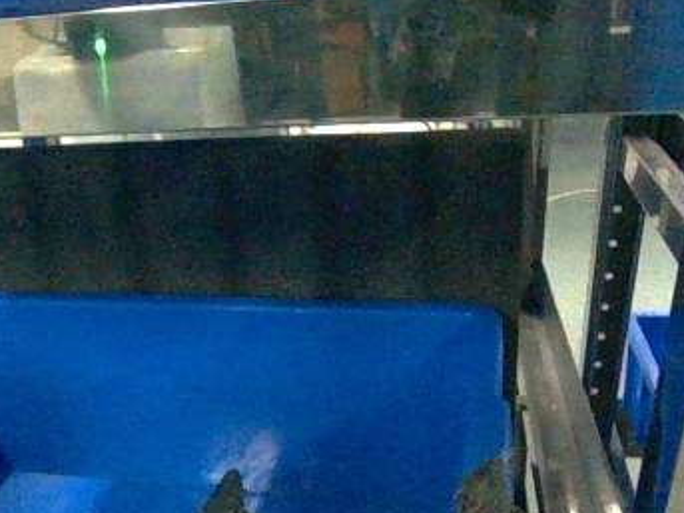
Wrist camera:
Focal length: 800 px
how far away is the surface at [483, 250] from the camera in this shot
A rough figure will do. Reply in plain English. From where the picture was taken, the surface at [483, 250] is about 53 centimetres away.
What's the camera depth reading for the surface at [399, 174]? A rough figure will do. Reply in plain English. In camera coordinates, the surface at [399, 174] has a depth of 53 centimetres.
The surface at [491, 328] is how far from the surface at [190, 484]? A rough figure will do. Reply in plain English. The segment joining the surface at [190, 484] and the surface at [491, 328] has a length of 27 centimetres.
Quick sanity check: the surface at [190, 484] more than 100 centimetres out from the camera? no
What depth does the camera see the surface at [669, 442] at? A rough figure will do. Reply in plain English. Measured from the camera, the surface at [669, 442] is 29 centimetres away.
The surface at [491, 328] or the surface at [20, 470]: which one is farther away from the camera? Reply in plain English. Between the surface at [491, 328] and the surface at [20, 470], the one lying at greater depth is the surface at [20, 470].
